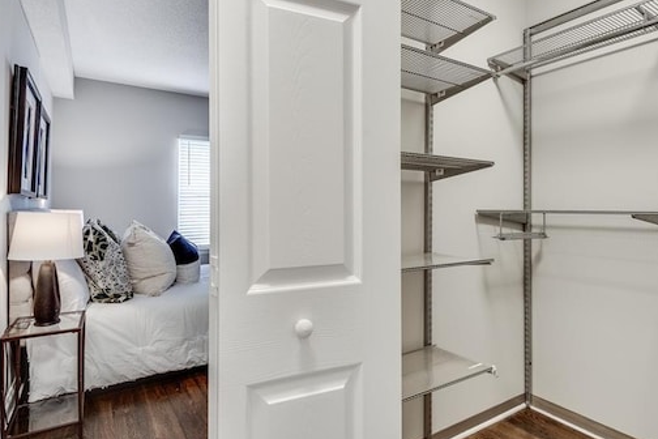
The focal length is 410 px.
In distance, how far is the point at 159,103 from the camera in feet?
15.1

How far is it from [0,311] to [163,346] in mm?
911

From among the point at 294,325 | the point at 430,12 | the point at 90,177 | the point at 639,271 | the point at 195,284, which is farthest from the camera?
the point at 90,177

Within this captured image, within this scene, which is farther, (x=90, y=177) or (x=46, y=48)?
(x=90, y=177)

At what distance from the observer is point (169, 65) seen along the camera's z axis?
3772 mm

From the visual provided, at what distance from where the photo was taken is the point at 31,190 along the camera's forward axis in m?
2.62

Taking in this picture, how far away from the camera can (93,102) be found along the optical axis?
4.26 metres

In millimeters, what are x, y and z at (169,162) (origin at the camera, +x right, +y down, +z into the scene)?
(-1791, -644, 4675)

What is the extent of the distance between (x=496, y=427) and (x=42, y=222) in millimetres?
2460

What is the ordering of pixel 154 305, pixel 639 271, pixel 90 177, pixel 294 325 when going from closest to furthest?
pixel 294 325
pixel 639 271
pixel 154 305
pixel 90 177

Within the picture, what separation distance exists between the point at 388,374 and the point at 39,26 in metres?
2.86

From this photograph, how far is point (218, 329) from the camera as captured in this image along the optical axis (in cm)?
93

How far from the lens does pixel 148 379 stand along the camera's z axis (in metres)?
2.77

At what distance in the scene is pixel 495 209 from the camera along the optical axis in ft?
6.89

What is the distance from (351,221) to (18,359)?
86.7 inches

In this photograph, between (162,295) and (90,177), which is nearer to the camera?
(162,295)

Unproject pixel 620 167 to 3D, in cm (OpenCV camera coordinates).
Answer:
(137, -24, 188)

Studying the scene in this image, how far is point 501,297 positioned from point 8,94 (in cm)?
271

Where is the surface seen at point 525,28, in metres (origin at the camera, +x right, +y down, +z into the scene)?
(1.10, -1.07, 2.21)

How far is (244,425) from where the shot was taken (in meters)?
0.96

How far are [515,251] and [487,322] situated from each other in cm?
42

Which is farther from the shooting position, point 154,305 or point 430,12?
point 154,305

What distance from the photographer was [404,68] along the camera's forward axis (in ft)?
5.01
